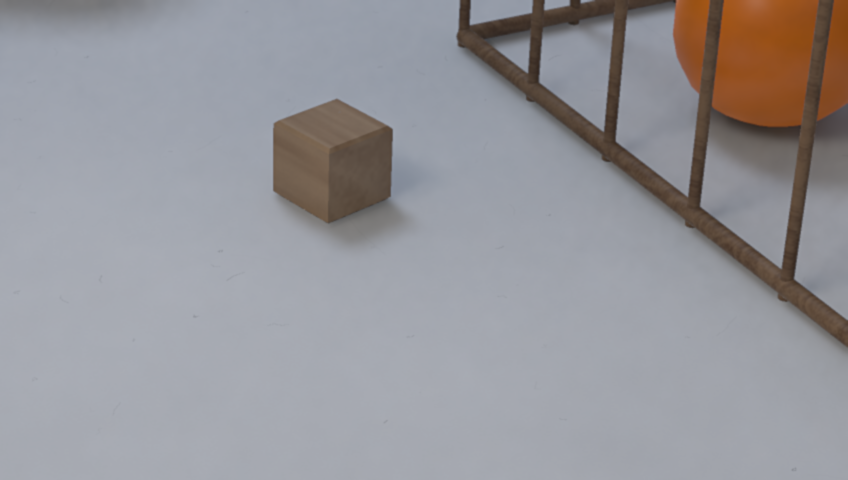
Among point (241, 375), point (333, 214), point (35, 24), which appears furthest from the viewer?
point (35, 24)

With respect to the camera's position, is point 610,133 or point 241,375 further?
point 610,133

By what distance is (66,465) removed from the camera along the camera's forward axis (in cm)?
56.0

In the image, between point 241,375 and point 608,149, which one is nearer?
point 241,375

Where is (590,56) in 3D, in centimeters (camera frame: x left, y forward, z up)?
(-6.0, 78.4, 6.6)

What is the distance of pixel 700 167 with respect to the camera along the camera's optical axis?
2.191ft

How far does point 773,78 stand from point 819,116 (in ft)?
0.09

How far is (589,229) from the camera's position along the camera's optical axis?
676mm

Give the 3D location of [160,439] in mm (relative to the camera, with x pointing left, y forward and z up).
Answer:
(69, 571, -52)

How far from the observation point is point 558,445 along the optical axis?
57.6cm

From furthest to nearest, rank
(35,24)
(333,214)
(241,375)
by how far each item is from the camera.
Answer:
(35,24)
(333,214)
(241,375)

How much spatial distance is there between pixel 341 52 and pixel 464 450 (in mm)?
244

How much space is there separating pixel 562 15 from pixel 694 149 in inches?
5.85

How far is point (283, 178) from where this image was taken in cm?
68.0

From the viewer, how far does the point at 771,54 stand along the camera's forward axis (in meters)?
0.70

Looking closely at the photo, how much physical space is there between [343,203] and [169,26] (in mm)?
153

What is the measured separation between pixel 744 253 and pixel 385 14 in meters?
0.21

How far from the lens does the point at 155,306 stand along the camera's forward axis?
628 millimetres

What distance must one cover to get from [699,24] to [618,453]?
194 mm

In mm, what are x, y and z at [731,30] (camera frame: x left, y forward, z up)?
(-99, 706, 68)

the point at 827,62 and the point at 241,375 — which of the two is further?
the point at 827,62

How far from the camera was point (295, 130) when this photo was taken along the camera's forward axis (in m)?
0.67

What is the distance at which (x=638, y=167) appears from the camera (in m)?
0.70
